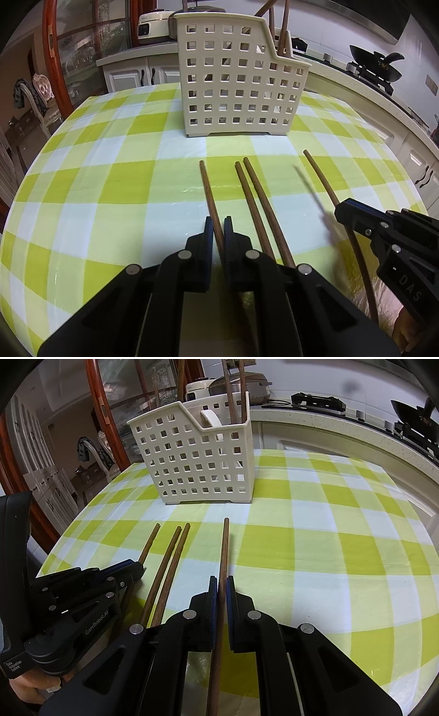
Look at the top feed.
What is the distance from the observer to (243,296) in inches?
3.82

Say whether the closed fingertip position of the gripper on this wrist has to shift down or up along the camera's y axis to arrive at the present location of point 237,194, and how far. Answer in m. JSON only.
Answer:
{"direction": "up", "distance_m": 0.022}

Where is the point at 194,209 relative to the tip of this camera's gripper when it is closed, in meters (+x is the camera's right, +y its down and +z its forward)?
(-0.020, -0.011, 0.011)

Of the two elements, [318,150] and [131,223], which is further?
[318,150]

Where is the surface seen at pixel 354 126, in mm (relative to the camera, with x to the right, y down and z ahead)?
(316, -126, 284)

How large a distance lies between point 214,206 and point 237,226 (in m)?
0.026

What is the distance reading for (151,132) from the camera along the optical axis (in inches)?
8.42

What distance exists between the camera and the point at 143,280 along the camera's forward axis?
6.5cm

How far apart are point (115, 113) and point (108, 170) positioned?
16.2 cm

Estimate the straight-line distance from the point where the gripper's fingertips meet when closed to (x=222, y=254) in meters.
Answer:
0.024

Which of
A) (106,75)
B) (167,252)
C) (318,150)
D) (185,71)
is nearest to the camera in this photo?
(167,252)

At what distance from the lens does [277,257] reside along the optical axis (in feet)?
0.378

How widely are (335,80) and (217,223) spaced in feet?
1.771

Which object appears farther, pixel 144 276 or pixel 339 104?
pixel 339 104

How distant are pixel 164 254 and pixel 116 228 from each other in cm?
5.1

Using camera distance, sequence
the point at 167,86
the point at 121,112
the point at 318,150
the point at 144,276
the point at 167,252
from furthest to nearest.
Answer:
the point at 167,86, the point at 121,112, the point at 318,150, the point at 167,252, the point at 144,276

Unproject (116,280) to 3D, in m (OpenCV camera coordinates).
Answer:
(-0.046, 0.045, 0.056)

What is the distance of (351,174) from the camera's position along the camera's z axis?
0.180 m

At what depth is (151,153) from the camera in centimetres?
18.5

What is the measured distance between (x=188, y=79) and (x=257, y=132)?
0.117 meters

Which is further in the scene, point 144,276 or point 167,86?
point 167,86

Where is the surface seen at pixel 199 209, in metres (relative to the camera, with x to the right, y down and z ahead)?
(-0.016, 0.025, 0.141)

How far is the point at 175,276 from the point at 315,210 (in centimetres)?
13.9

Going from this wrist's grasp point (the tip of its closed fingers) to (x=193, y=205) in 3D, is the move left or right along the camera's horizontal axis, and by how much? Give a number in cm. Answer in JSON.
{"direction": "left", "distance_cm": 2.2}

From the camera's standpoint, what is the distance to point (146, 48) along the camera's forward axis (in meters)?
0.485

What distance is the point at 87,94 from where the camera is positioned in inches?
29.42

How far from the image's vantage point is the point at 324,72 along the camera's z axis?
0.355m
